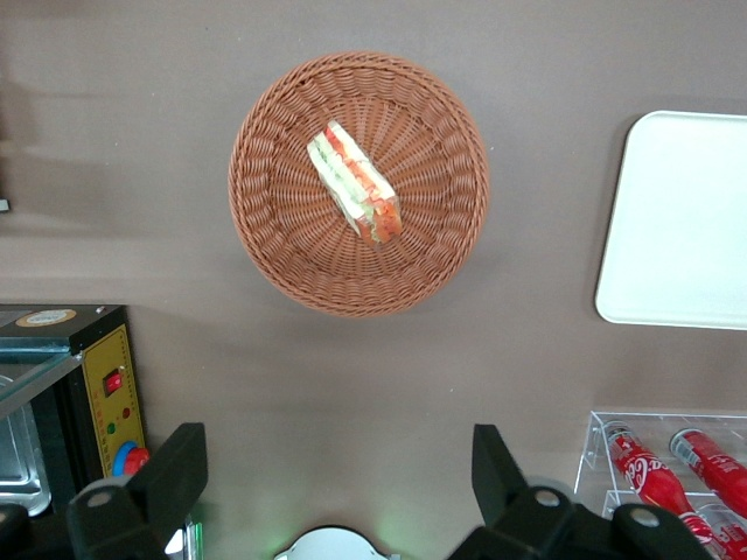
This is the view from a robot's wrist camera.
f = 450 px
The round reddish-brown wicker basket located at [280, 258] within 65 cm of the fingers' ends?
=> Yep
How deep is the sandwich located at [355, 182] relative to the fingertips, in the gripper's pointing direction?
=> Approx. 318 mm
